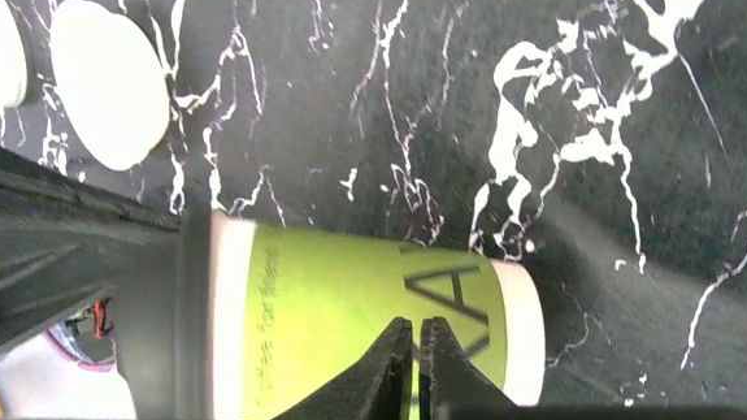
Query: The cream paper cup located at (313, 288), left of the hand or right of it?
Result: left
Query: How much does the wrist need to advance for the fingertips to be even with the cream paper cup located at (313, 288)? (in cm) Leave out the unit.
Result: 1.8
